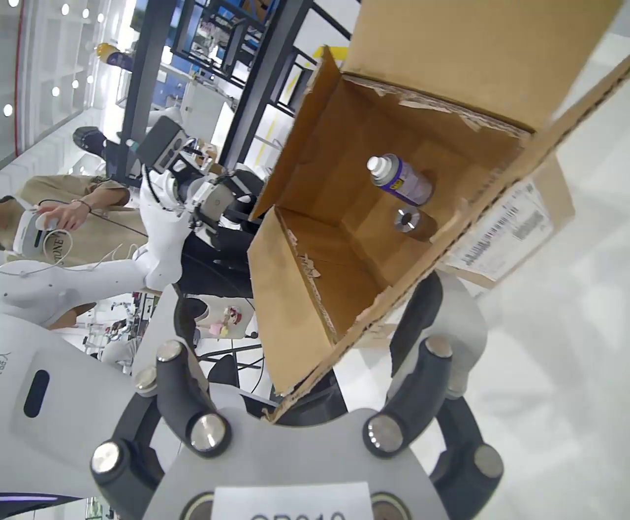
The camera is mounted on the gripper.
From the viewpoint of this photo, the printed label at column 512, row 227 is 7.8 inches away.
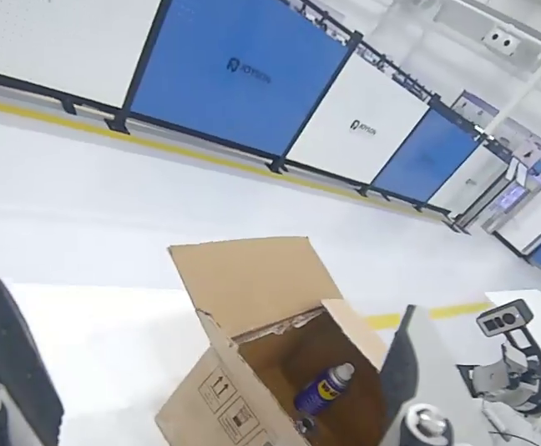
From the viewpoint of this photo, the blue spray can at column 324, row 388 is 20.2 inches away.
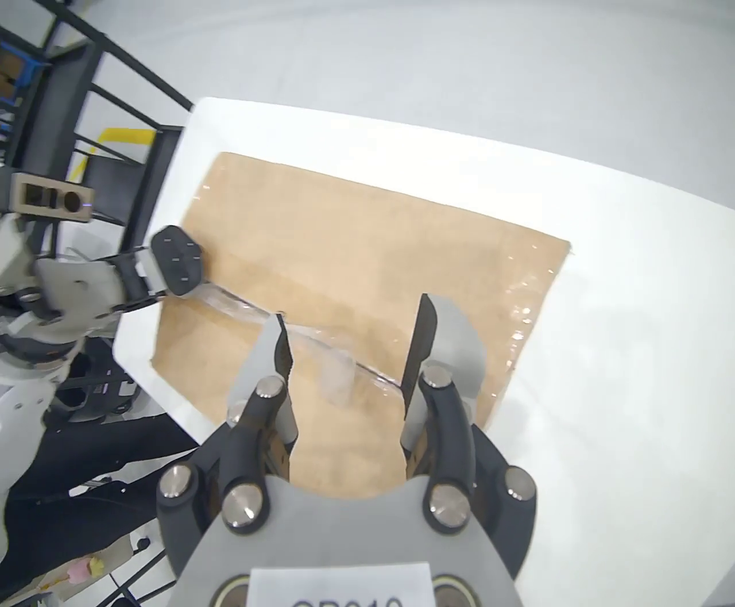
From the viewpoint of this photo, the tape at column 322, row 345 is 7.7 inches away.
